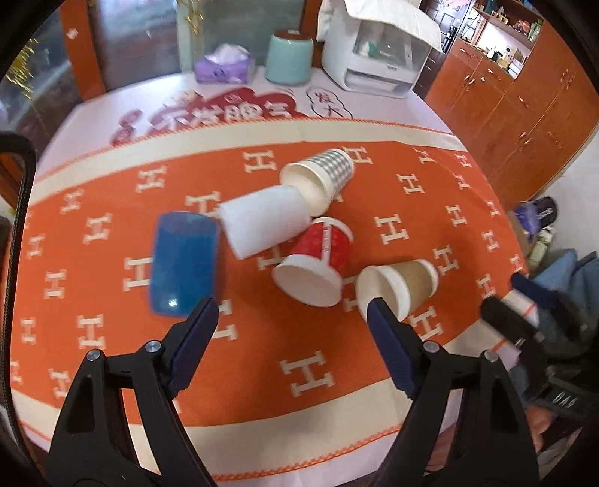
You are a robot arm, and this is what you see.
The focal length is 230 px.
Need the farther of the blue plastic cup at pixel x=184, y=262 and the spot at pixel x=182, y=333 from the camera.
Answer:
The blue plastic cup at pixel x=184, y=262.
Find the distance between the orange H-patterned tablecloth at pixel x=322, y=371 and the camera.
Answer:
About 22.5 cm.
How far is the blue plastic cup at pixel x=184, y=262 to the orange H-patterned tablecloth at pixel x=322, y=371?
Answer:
About 18.9 cm.
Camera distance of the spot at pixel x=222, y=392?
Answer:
About 19.8 cm.
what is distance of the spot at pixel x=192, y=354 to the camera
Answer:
About 7.8 cm.
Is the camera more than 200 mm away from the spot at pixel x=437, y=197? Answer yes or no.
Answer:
Yes.
